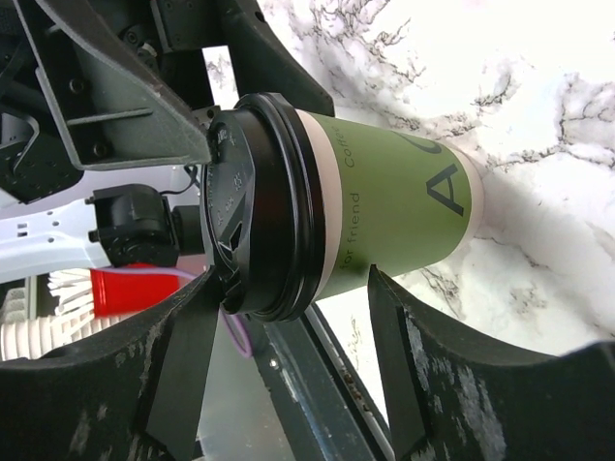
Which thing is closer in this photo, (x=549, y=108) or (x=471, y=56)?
(x=549, y=108)

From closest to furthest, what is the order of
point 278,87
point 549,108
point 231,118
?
1. point 231,118
2. point 549,108
3. point 278,87

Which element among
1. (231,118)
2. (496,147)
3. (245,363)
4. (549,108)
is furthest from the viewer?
(245,363)

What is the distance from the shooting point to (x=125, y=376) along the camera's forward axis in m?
0.071

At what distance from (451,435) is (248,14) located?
241 millimetres

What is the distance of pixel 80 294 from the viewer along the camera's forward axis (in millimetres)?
719

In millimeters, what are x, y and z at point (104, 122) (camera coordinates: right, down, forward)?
(-98, -52, 182)

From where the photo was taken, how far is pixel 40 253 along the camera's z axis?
1.225 feet

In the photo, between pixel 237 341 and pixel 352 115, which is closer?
pixel 352 115

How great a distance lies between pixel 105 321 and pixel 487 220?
78.2 centimetres

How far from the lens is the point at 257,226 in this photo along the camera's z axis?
0.383ft

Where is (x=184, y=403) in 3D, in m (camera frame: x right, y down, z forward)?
(-0.034, 0.047, 0.103)

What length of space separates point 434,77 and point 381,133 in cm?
7.0

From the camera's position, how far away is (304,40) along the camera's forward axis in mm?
310

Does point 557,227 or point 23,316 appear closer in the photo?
point 557,227

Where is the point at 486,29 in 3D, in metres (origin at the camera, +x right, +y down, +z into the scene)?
(0.084, -0.095, 0.177)

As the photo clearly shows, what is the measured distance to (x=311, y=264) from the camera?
12.2 centimetres

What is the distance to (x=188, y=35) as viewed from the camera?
22.6 centimetres

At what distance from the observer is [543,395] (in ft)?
0.145

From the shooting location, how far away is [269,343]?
408mm

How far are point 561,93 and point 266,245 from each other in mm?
135

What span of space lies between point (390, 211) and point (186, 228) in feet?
1.137

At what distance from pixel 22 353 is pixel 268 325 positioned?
57.2cm
